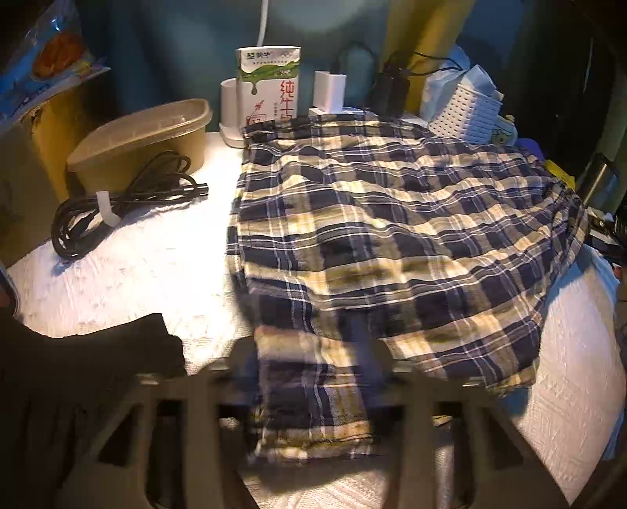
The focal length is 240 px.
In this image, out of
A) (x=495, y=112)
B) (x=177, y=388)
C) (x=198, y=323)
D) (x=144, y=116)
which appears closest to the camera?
(x=177, y=388)

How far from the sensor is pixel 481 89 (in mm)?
209

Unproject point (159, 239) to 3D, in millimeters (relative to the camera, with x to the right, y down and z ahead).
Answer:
(-113, -13, 151)

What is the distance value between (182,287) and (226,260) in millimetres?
33

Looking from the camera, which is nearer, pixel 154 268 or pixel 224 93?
pixel 154 268

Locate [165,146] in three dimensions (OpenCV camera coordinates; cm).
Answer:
(-13.0, -9.9, 16.7)

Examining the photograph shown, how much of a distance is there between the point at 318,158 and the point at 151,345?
197mm

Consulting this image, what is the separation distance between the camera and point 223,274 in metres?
0.141

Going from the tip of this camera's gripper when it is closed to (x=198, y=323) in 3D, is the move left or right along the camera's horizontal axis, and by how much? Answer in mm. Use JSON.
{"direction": "left", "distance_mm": 62}

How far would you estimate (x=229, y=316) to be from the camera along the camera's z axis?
12.5cm

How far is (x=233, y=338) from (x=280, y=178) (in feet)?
0.424

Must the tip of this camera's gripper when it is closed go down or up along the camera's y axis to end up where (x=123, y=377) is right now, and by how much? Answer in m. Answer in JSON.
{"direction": "down", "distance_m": 0.019}

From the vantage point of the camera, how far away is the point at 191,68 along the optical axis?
195 millimetres

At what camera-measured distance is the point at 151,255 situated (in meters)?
0.142

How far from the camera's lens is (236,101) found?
0.739 feet

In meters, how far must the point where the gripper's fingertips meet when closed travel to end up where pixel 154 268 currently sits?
0.109

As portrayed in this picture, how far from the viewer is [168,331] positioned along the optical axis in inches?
4.44

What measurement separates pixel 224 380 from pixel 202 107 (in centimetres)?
27.0

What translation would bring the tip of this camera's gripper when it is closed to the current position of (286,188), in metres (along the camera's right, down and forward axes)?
(-0.019, -0.087, 0.045)

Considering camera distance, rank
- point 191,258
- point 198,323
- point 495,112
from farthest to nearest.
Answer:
point 495,112 > point 191,258 > point 198,323

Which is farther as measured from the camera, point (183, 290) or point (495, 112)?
point (495, 112)

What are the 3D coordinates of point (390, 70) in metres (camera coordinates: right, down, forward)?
(0.110, -0.263, 0.249)

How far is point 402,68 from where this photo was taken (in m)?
0.252

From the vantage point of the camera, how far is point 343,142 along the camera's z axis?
22.6cm

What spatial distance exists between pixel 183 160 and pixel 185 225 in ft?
0.235

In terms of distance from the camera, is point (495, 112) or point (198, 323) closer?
point (198, 323)

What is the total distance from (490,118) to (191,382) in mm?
455
